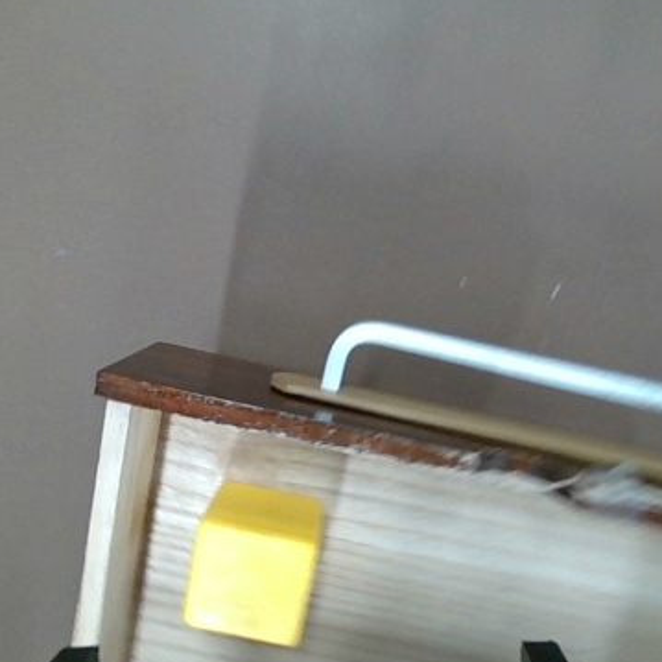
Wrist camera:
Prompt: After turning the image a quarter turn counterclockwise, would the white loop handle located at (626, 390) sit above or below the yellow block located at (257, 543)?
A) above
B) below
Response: A

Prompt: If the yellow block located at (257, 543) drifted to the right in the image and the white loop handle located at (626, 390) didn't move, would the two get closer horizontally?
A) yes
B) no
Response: A

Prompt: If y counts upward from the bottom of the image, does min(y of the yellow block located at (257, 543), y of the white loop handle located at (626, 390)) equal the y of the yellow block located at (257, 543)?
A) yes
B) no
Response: A

